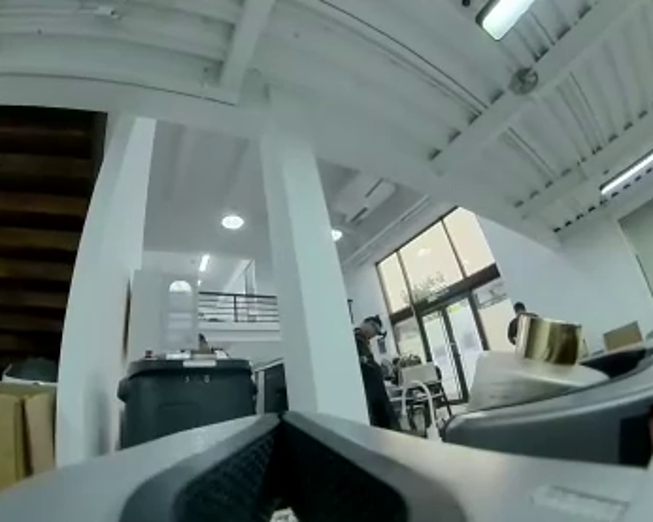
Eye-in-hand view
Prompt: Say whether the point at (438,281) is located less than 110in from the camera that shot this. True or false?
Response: false

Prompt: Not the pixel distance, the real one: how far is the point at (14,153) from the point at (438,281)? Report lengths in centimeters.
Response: 691.9

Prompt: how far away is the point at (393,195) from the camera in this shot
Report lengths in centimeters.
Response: 619.0

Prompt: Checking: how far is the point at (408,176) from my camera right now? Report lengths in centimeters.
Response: 237.3

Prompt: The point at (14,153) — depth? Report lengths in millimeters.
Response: 1152

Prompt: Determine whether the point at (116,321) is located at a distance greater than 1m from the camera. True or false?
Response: true

